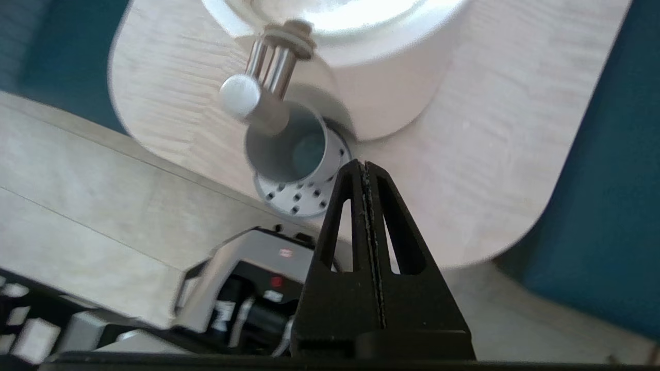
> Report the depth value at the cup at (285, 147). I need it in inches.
12.5
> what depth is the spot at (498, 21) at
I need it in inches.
16.2
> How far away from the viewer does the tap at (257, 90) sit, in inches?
7.0
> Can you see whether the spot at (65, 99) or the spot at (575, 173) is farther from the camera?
spot at (65, 99)
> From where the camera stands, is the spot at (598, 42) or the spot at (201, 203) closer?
spot at (598, 42)
